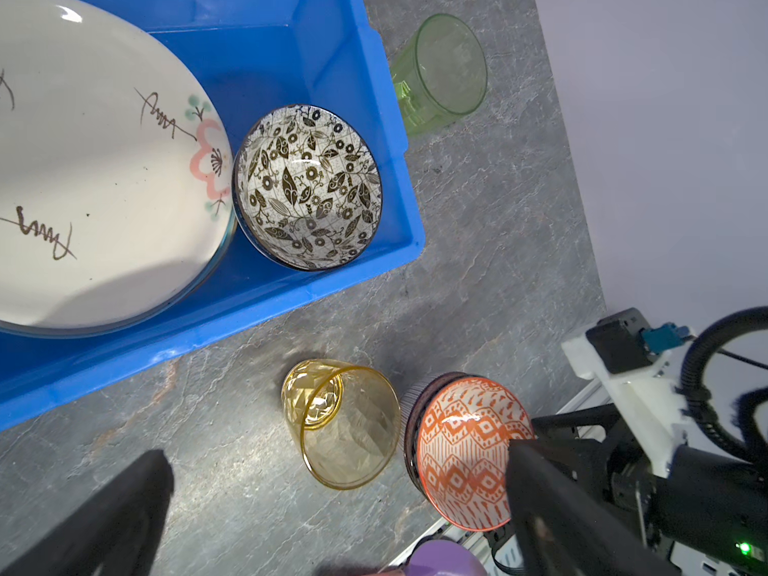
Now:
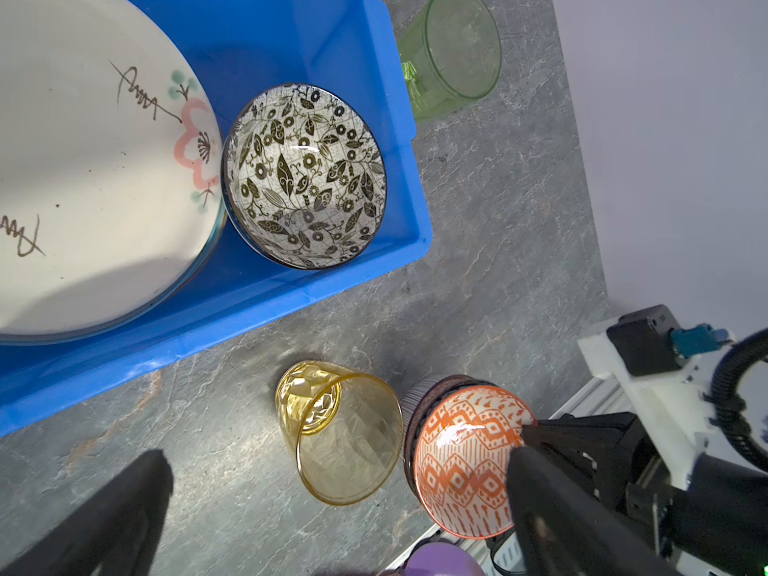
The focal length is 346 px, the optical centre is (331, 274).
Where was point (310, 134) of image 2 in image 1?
[312, 149]
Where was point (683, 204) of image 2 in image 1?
[671, 210]
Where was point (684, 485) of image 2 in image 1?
[664, 473]
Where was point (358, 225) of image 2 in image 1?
[357, 230]
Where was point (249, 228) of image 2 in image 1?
[257, 233]
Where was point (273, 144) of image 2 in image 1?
[279, 159]
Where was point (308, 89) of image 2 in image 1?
[310, 109]
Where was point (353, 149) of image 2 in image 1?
[351, 162]
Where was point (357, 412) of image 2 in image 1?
[359, 408]
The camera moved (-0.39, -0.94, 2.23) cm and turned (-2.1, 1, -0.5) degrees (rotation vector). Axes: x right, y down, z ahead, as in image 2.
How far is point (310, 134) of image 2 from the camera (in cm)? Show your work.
Match in image 1: (312, 149)
Lens distortion: small, but non-square pixels can throw off triangulation
Depth by eye ≈ 27.0 cm
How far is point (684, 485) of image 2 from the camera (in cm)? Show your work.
Match in image 1: (664, 473)
Lens distortion: small, but non-square pixels can throw off triangulation
Depth by eye ≈ 20.8 cm
